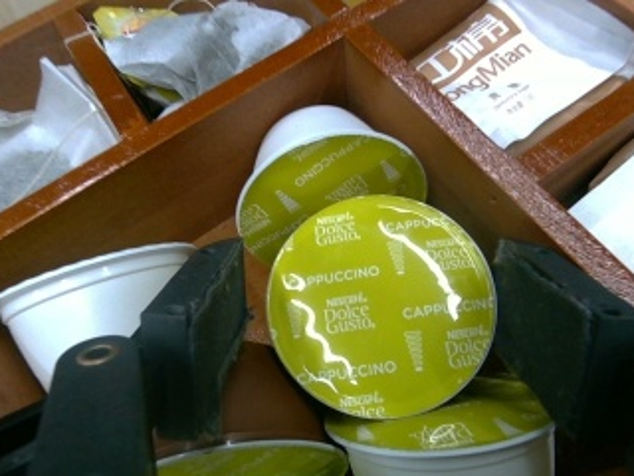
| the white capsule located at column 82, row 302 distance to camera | 9.8 cm |
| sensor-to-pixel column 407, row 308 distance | 7.9 cm |
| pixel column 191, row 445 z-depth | 7.1 cm |
